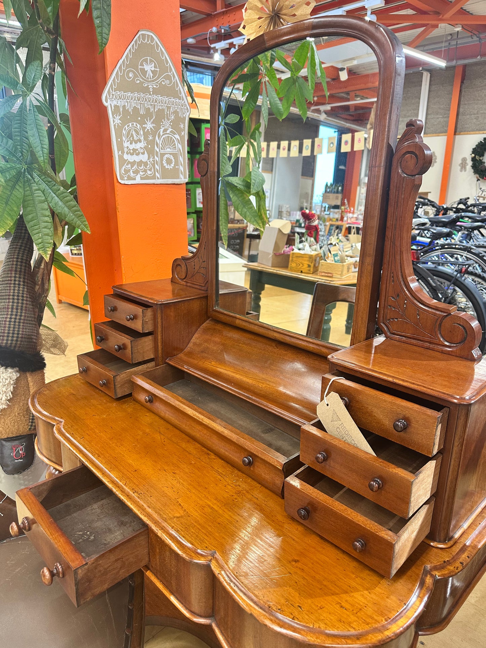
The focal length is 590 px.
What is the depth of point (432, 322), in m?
1.210
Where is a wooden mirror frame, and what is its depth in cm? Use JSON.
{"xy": [377, 176], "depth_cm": 123.4}
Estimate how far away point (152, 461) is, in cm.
133.3
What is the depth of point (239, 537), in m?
1.115
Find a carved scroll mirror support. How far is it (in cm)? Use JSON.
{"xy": [399, 273], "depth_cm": 124.8}
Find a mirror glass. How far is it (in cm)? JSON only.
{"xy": [297, 184], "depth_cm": 153.5}
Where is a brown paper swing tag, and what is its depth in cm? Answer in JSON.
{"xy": [341, 422], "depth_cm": 111.5}
